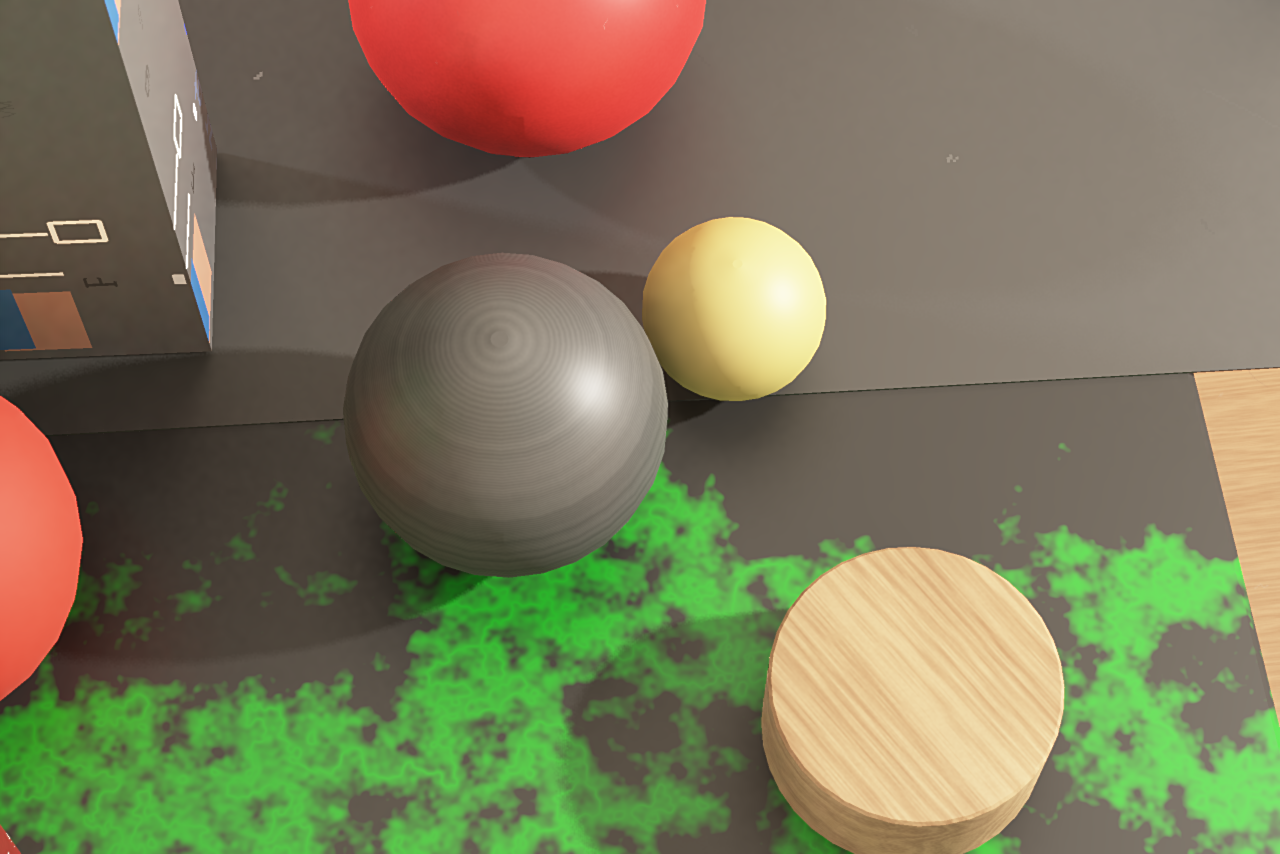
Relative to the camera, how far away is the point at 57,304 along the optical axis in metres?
0.551

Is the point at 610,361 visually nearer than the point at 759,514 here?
Yes

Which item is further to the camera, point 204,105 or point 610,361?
point 204,105

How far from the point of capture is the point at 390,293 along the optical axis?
1.908 feet

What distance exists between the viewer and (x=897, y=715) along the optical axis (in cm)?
51.0

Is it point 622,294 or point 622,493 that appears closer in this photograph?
point 622,493

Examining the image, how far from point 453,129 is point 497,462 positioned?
9.8 centimetres

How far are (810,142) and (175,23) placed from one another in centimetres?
15.1

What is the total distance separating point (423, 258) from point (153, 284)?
68 mm

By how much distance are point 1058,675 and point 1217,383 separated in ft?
3.490

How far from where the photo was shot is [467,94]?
21.67 inches

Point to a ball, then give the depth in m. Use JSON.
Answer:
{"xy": [505, 415], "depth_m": 0.498}

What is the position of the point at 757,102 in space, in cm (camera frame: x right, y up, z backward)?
(2.8, 7.6, -60.5)

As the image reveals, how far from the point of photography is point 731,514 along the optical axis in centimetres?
55.9

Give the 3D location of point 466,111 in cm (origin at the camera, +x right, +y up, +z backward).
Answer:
(-3.7, 6.8, -55.5)

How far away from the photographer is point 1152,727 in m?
0.538

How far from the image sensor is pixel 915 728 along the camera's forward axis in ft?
1.671

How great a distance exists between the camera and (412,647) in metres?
0.545
